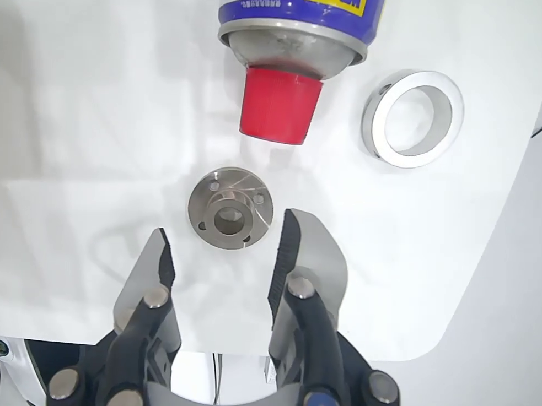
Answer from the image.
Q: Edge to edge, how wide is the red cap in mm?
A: 32mm
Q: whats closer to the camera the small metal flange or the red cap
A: the red cap
